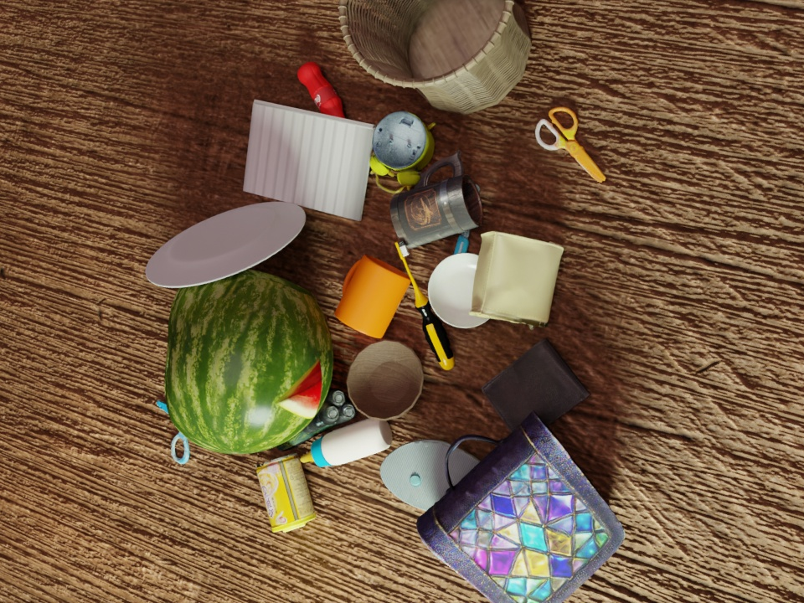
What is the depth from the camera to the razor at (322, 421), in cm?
113.5
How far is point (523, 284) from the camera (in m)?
0.990
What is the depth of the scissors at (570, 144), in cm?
104.9
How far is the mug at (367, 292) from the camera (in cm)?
111.4
